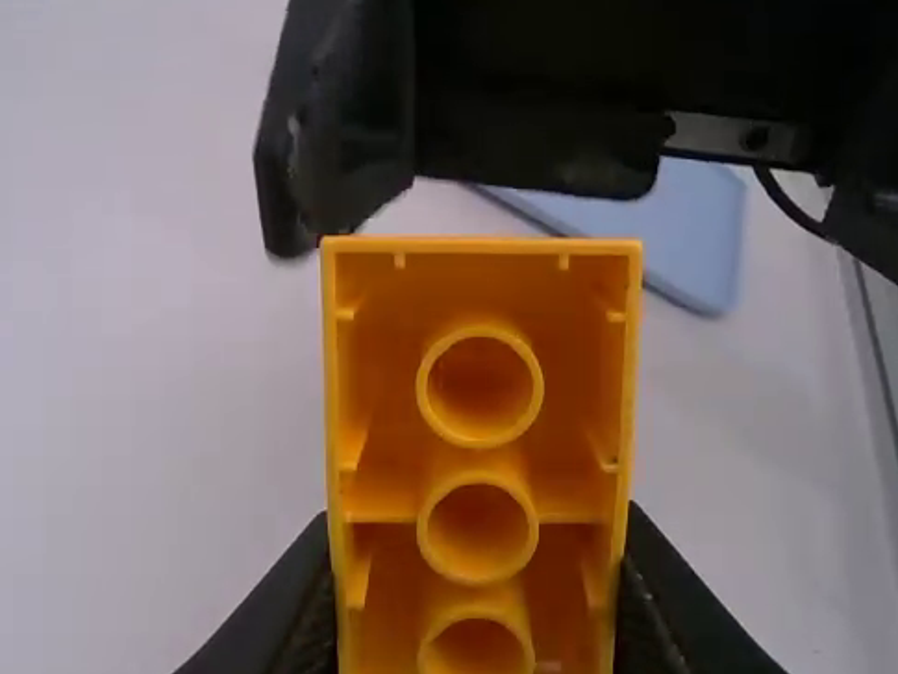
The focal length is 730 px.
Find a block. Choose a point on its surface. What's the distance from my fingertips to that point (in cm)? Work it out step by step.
Where the fingertips would meet: at (476, 547), depth ≈ 9.5 cm
Block: at (480, 465), depth ≈ 7.6 cm
Ahead = object depth - fingertip depth = 7.6 - 9.5 = -1.9 cm
Right of the fingertips ≈ 0.0 cm
Down from the fingertips ≈ -1.5 cm
Straight-line distance = √(ahead² + right² + down²) = √((-1.9)² + 0.0² + (-1.5)²) = 2.4 cm
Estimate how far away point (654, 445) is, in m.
0.40
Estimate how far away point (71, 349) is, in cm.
30.5
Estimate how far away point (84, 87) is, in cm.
44.6
